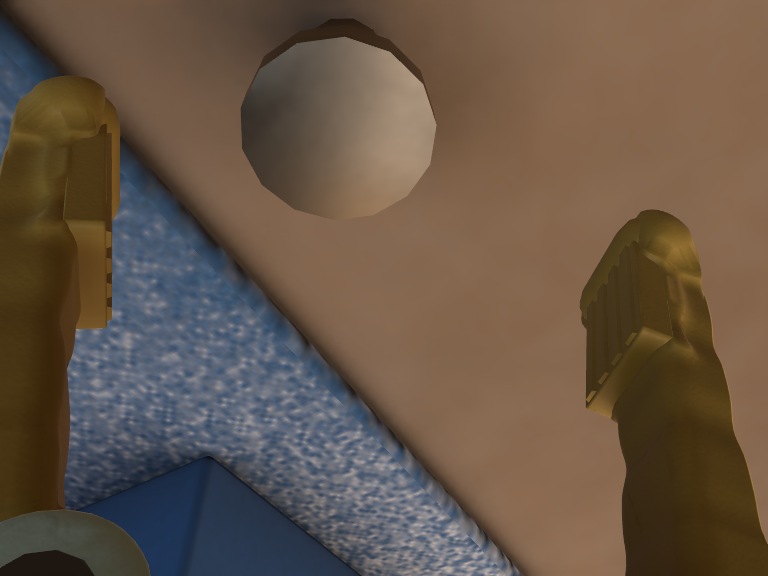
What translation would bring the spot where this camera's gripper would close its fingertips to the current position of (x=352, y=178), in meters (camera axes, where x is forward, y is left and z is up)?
(0.013, 0.005, 0.008)

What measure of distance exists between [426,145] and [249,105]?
0.131ft

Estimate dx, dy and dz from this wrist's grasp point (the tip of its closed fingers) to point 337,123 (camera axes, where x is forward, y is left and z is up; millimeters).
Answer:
(3, 8, 18)

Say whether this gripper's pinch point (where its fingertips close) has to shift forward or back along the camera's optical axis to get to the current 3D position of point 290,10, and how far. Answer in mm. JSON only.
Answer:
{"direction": "forward", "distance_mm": 37}

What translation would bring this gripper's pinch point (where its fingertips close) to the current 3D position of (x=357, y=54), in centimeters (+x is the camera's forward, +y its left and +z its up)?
(-0.3, 0.4, 3.1)

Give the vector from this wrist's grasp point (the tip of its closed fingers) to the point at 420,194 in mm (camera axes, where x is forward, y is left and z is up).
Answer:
(74, -14, 13)

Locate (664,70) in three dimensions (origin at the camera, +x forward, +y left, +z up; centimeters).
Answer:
(18.4, -8.1, 6.3)

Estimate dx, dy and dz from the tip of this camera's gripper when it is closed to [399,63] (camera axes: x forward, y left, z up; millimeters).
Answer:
(-2, -5, 30)

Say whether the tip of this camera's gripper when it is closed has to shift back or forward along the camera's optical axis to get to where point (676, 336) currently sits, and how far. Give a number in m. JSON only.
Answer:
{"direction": "back", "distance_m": 0.027}

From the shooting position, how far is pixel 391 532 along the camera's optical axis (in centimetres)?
31.0

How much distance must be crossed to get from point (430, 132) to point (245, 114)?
0.041 metres

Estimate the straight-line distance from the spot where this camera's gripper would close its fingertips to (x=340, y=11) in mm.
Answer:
69

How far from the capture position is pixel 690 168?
0.671 ft

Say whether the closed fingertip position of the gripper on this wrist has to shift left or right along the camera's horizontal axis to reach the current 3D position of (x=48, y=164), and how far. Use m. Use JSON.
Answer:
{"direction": "left", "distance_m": 0.050}

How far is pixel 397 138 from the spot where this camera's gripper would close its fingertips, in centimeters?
1.8

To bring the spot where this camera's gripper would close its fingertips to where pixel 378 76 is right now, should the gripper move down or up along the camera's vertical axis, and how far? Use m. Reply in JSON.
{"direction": "up", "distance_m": 0.027}

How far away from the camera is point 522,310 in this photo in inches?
9.49

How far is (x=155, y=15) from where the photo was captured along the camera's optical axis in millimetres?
172

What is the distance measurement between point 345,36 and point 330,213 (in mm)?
42

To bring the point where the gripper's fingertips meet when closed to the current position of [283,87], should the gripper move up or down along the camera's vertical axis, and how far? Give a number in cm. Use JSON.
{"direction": "up", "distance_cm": 2.5}
